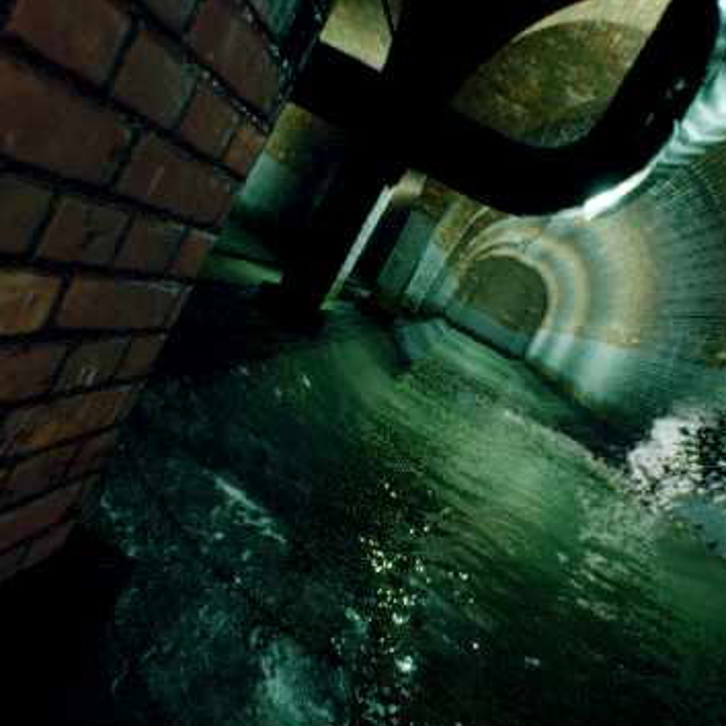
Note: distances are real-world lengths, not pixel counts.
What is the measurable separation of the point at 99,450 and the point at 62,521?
143 millimetres

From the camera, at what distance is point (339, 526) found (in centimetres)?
309

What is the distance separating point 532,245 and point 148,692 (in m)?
25.0

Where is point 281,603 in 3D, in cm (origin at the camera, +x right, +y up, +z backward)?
(-27, -81, -222)

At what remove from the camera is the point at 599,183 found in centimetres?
556

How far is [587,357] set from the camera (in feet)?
59.0

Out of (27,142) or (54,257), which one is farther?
(54,257)

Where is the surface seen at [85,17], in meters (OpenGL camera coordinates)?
(-0.25, 0.31, -0.59)

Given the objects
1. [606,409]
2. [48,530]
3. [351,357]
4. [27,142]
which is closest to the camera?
[27,142]

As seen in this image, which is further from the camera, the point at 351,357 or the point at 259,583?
the point at 351,357

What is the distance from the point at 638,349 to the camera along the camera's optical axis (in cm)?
1347

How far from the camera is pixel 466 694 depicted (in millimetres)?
2579

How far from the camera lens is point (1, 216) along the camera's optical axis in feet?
2.06

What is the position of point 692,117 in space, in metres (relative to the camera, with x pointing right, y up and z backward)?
(3.13, 2.33, -6.16)

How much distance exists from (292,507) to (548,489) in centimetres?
521

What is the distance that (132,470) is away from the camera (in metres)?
2.14

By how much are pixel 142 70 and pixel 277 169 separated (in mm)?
17082

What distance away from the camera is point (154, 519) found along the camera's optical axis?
207cm

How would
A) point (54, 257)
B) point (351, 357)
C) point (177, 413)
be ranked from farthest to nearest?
point (351, 357), point (177, 413), point (54, 257)

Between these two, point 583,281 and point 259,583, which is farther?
point 583,281

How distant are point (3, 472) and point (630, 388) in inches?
516

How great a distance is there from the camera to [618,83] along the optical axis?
829 cm

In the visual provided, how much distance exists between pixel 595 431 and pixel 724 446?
18.6 feet
